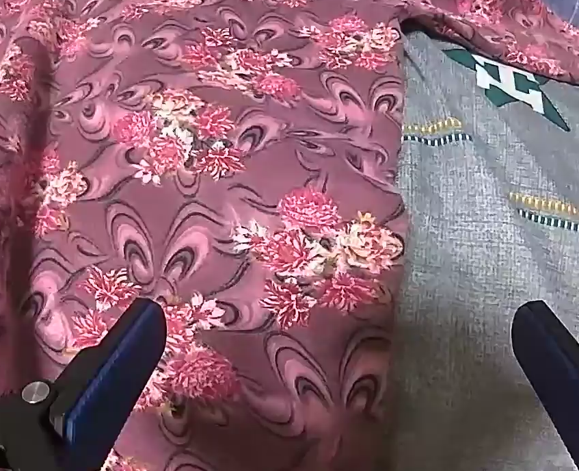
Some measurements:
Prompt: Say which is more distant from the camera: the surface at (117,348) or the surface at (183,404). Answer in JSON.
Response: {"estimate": "surface at (183,404)"}

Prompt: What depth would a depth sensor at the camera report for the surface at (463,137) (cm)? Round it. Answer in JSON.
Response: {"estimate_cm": 22}

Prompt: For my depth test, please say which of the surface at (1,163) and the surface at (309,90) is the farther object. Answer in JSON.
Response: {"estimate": "surface at (309,90)"}

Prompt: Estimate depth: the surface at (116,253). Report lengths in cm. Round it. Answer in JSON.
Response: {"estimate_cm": 18}

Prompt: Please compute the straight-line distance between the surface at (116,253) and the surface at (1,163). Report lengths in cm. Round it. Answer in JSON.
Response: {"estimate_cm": 7}

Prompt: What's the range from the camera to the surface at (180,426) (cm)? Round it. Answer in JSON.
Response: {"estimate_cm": 15}

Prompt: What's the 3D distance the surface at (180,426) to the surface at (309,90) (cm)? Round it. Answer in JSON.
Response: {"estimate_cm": 19}

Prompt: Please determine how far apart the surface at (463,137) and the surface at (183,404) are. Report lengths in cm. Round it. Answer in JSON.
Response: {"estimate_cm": 20}

